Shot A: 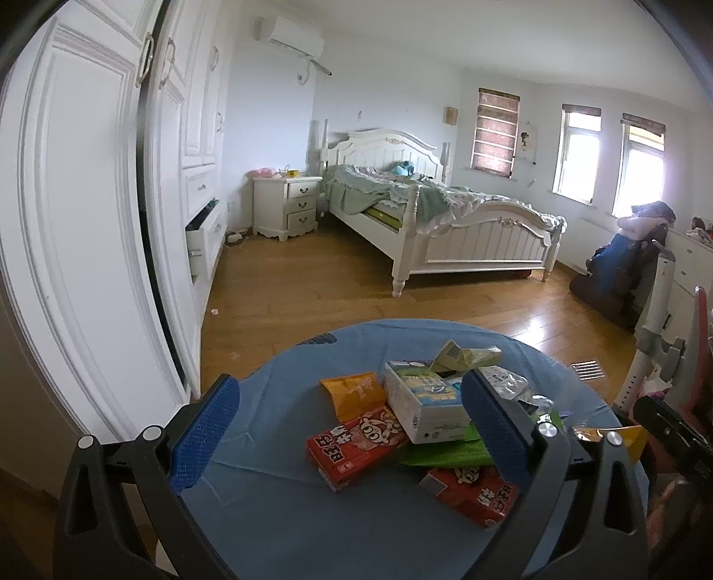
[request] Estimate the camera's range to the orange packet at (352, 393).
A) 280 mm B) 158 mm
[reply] A)
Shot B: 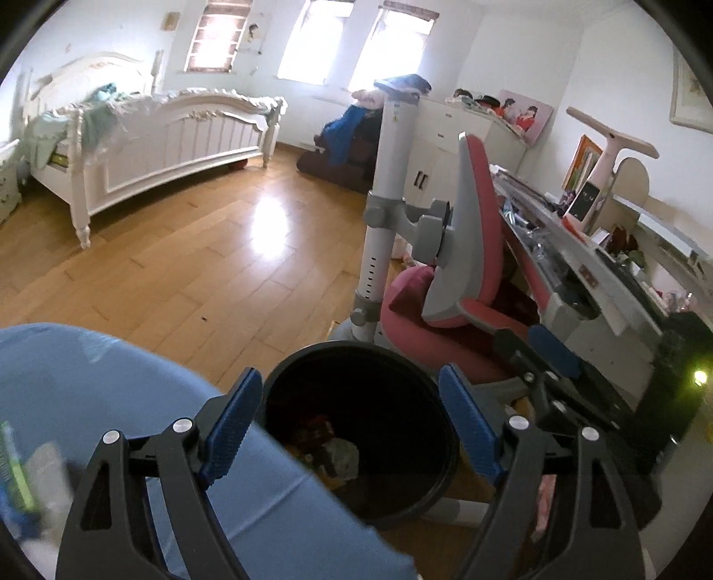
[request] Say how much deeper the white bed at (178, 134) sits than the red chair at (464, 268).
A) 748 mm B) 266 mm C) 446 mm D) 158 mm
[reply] A)
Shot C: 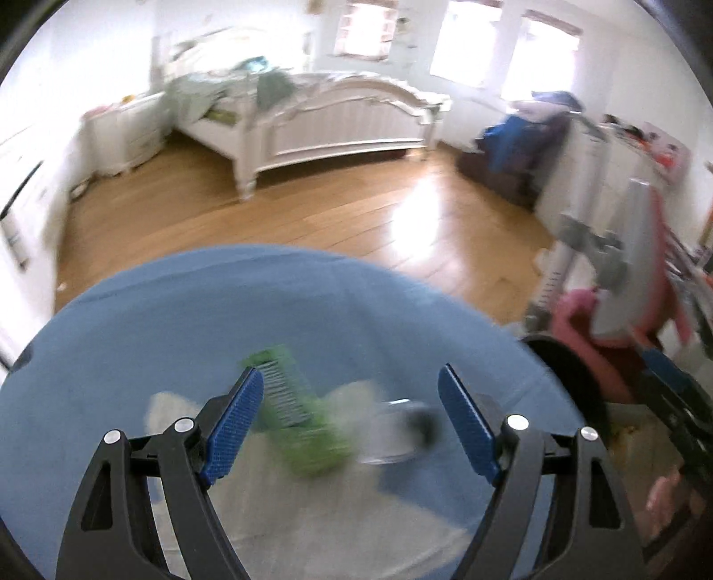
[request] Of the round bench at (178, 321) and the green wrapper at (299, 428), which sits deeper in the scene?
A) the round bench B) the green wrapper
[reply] A)
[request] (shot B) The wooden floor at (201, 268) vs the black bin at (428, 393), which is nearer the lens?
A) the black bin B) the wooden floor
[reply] A)
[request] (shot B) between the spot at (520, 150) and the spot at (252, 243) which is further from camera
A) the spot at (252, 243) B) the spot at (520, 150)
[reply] B)
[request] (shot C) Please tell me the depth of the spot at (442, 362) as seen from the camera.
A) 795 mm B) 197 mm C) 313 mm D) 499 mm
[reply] B)
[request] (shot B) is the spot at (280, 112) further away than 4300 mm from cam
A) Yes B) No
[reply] B)
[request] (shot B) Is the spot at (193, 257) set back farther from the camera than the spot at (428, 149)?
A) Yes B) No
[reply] B)
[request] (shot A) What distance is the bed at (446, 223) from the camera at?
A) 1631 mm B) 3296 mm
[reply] A)
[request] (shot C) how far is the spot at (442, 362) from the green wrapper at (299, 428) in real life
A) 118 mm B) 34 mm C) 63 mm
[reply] A)
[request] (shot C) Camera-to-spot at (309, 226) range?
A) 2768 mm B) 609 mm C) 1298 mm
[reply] C)
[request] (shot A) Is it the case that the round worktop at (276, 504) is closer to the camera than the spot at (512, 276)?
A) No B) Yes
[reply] B)
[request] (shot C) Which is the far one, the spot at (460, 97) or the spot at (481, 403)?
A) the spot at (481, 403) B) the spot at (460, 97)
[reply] B)
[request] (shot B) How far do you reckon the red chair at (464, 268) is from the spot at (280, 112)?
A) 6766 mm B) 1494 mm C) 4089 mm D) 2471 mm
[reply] D)
